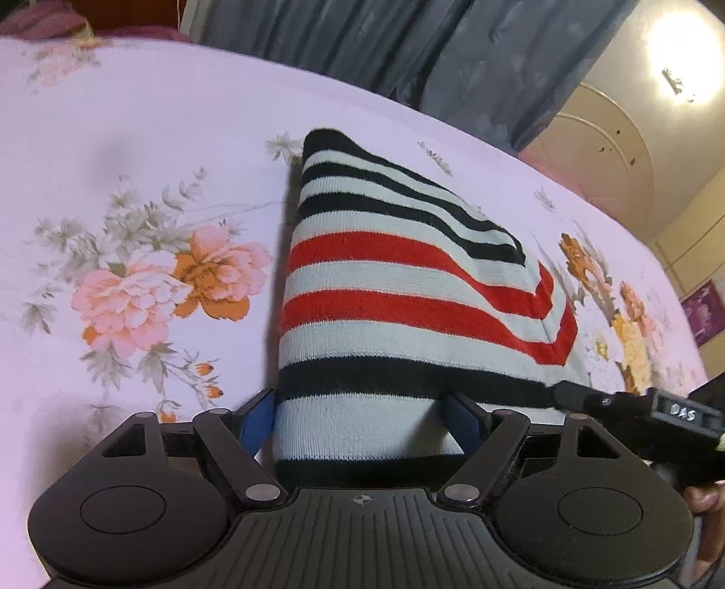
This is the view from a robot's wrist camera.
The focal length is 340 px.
Prompt: From the camera, how far is the spot at pixel (303, 296) in centimeters?
Response: 16.1

Prompt: From the camera, how far is the spot at pixel (78, 279) in centimeters?
Response: 13.7

Prompt: From the camera, how far is the spot at pixel (515, 291) in centimeters?
Response: 21.7

